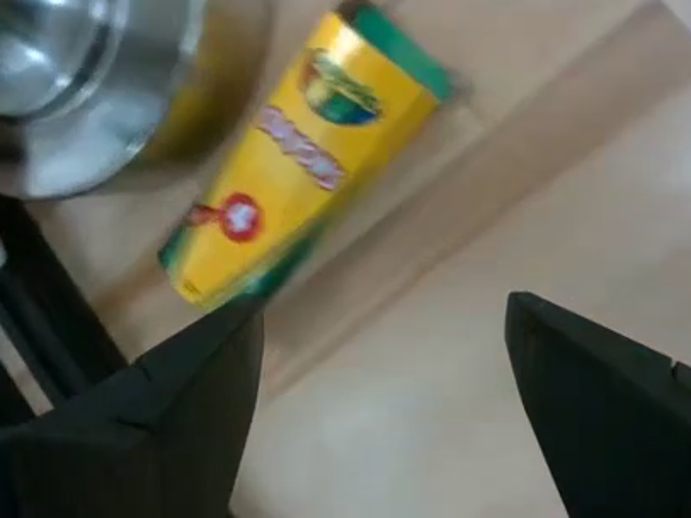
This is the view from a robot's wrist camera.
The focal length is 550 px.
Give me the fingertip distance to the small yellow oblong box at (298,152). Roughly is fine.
0.06 metres.
